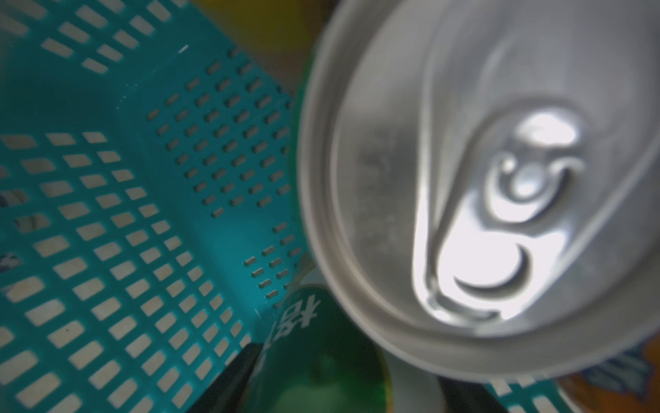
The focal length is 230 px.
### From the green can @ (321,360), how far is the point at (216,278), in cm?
11.5 cm

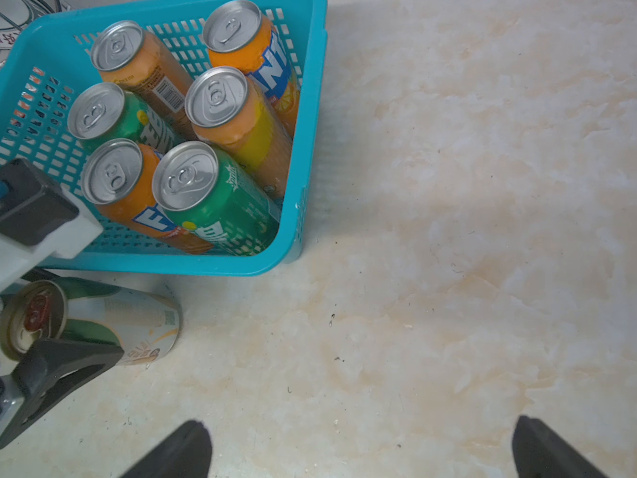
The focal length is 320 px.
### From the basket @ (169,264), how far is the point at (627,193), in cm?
38.2 cm

